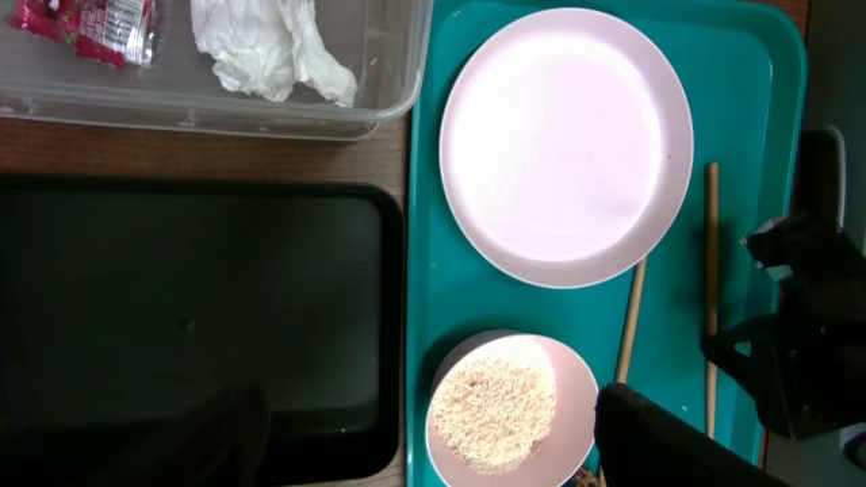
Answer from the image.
Question: Once the photo is flipped top to bottom, which side of the frame holds the white plate at (x=566, y=146), left or right? Return JSON.
Answer: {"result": "right"}

Question: Which half of the photo would you search to find the white plate at (x=566, y=146), right or left? Return JSON.
Answer: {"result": "right"}

